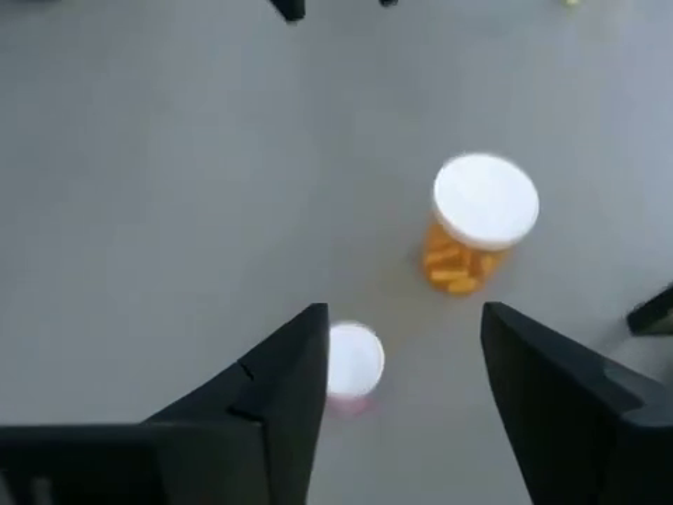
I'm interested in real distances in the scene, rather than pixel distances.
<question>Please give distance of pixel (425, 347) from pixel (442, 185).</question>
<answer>~3.2 inches</answer>
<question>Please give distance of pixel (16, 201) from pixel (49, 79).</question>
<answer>~3.8 inches</answer>
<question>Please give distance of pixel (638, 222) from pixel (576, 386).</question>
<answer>~9.2 inches</answer>
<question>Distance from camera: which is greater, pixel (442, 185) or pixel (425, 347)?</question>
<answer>It would be pixel (425, 347).</answer>
